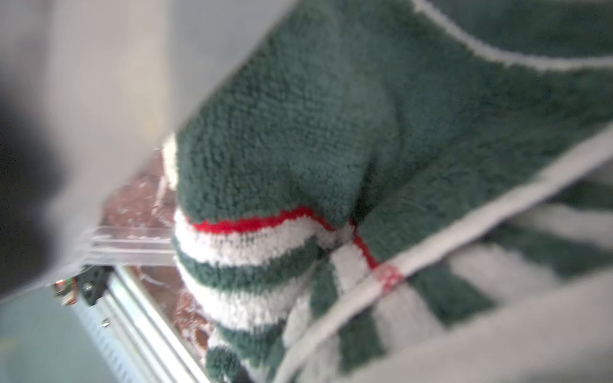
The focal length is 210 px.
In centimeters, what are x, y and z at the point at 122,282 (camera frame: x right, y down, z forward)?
(-22.2, 10.4, 26.9)

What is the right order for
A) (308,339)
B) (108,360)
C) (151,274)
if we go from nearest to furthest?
(308,339) → (151,274) → (108,360)

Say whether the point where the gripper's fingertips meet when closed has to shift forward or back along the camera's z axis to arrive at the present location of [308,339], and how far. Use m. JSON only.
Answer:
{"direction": "back", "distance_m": 0.037}

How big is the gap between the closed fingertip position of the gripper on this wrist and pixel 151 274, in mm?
232

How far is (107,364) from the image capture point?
29.0 centimetres

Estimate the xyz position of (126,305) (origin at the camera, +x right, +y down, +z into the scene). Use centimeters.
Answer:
(-21.6, 13.0, 26.8)

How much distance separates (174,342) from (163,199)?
0.15 m

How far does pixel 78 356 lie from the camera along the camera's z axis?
319 millimetres

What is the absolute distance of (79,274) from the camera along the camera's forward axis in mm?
286

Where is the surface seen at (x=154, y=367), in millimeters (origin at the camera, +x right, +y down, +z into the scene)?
(-172, 192, 253)

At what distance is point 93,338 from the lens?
300mm

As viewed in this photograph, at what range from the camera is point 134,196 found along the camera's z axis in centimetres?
24.8

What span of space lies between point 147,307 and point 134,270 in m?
0.04

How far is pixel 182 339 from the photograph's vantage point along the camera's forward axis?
233 millimetres

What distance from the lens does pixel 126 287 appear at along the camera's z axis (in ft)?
0.87

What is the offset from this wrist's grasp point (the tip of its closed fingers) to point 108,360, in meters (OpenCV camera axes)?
(-0.258, 0.159, 0.193)

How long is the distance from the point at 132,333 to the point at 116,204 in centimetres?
15.0

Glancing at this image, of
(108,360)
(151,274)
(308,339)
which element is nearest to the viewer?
(308,339)

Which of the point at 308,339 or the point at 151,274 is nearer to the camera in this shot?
the point at 308,339

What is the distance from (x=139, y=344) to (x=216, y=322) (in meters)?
0.29

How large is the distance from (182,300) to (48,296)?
0.31 metres

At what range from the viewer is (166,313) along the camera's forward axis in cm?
24.1

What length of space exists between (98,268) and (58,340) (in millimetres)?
190

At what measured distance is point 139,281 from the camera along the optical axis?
0.841ft

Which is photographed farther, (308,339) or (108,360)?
(108,360)
